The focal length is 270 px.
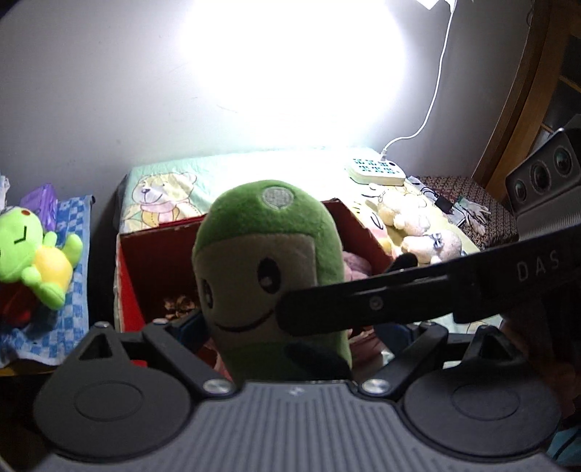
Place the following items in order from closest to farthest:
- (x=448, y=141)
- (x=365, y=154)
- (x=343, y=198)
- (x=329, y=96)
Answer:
(x=343, y=198) < (x=329, y=96) < (x=365, y=154) < (x=448, y=141)

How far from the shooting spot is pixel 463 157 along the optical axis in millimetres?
1220

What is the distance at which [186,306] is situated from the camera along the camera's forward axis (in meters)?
0.305

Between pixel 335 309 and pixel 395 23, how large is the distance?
35.11 inches

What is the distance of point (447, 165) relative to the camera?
119.7 cm

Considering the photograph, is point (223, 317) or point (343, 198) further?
point (343, 198)

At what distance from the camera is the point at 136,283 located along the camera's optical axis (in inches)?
11.09

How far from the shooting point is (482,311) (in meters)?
0.067

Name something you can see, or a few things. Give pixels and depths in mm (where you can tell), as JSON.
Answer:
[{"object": "bed", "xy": [225, 171], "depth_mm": 628}, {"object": "power strip", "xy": [376, 171], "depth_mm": 707}, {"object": "green frog plush", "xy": [35, 254]}]

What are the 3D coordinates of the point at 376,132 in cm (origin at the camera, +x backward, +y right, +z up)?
(-87.6, 27.6, 38.7)

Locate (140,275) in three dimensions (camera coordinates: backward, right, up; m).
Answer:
(-0.284, -0.190, -0.040)

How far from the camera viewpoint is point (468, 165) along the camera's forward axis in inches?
50.75

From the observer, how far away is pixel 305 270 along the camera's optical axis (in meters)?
0.102

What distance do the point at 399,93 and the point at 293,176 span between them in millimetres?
514

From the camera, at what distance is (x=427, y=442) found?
3.9 centimetres

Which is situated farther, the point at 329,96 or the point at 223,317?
the point at 329,96

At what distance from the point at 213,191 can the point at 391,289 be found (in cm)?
53.7

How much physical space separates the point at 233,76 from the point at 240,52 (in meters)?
0.063
